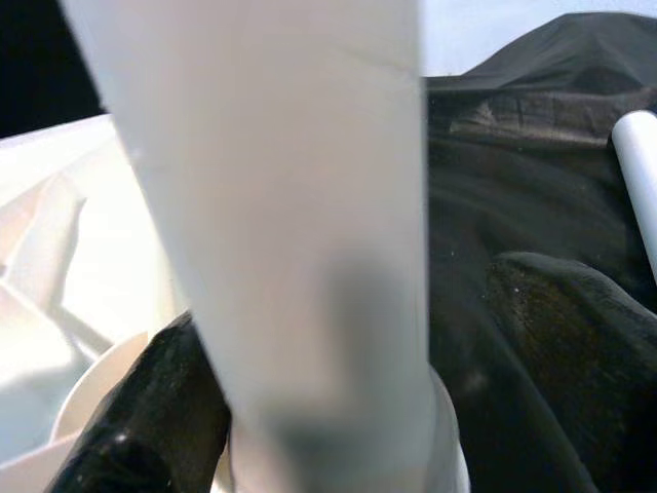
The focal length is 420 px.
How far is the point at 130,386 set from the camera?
0.062m

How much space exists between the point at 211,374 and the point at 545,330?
0.203 feet

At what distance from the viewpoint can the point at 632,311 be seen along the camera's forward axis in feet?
0.227

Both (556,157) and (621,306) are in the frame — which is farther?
(556,157)

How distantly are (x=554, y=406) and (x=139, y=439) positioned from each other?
2.90 inches

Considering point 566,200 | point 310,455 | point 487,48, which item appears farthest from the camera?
point 487,48

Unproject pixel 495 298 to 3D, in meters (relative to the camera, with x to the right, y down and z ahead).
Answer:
(0.040, 0.013, 0.099)

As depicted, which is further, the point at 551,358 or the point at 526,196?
the point at 526,196

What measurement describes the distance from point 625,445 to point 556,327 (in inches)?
0.78

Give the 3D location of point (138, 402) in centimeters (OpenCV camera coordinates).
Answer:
(-2.8, 2.3, 6.0)

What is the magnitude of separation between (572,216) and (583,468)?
21.9 cm

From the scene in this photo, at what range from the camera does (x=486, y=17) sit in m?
0.461

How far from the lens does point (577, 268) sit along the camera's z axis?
89mm

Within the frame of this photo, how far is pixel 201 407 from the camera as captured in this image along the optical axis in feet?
0.239

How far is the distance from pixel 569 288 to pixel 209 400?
7.1cm

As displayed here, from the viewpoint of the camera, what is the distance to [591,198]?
0.265 metres

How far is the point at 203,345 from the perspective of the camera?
75 millimetres

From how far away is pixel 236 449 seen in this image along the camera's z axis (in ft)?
0.234

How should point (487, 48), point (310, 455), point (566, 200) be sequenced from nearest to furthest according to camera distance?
1. point (310, 455)
2. point (566, 200)
3. point (487, 48)

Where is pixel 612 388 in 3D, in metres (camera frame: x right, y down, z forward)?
(0.043, 0.022, 0.063)

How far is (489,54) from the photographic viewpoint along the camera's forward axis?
47.7 centimetres

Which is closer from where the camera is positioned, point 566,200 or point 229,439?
point 229,439
